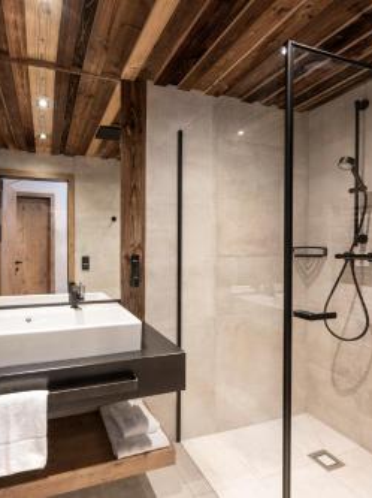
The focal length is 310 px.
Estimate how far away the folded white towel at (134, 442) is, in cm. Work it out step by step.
Edge pixels: (108, 438), (168, 438)
Actual span ≈ 26.2 cm
Span in pixels = 168 − 108 = 60 px
Depth = focal length × actual span / span in pixels = 310 × 26.2 / 60 = 135.4 cm
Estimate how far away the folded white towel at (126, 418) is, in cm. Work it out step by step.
Edge pixels: (103, 418), (155, 418)
Actual span ≈ 24.1 cm
Span in pixels = 155 − 103 = 52 px
Depth = focal length × actual span / span in pixels = 310 × 24.1 / 52 = 143.7 cm
